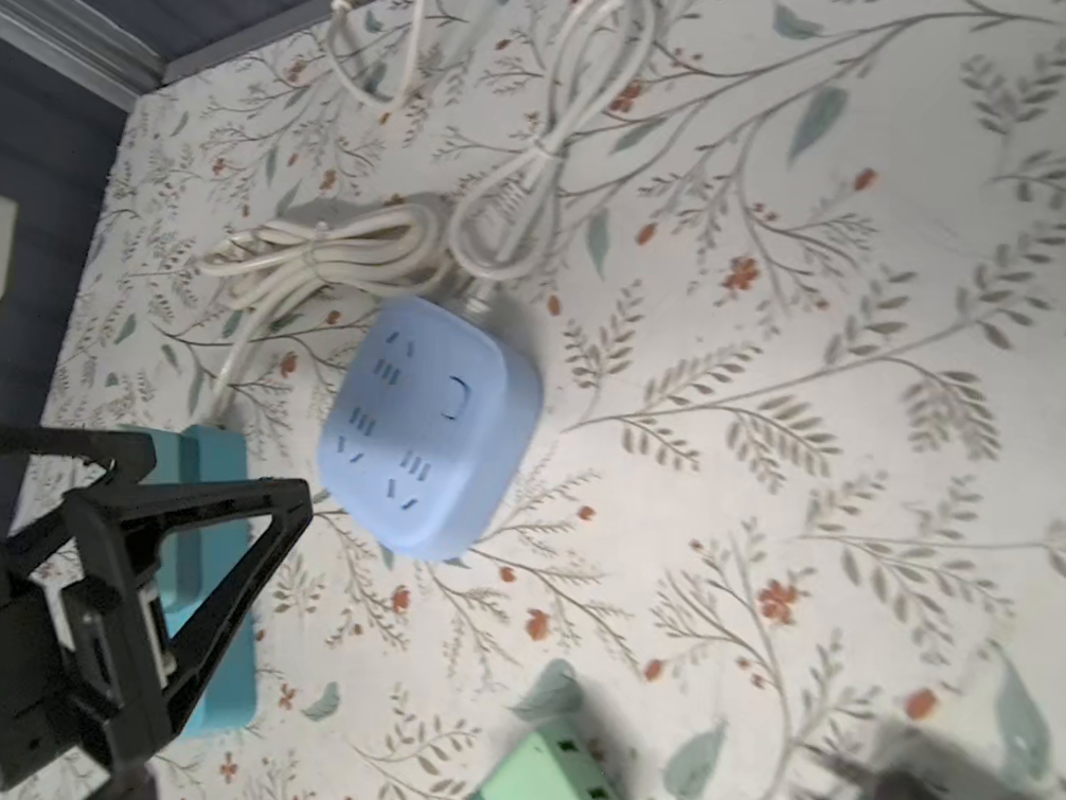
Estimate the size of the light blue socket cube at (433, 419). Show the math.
Real size: about 9.8 cm
Edges: (374, 538), (480, 326)
Size in the image = sqrt((480 - 374)^2 + (538 - 326)^2) = 237 px
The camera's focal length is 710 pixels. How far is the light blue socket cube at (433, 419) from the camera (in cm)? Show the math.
Depth = focal length * real size / size in the image = 710 * 9.8 / 237 = 29.4 cm
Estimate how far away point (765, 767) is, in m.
0.230
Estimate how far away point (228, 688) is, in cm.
36.8
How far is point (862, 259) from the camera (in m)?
0.250
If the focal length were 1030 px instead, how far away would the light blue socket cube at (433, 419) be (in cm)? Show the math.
Depth = focal length * real size / size in the image = 1030 * 9.8 / 237 = 42.6 cm
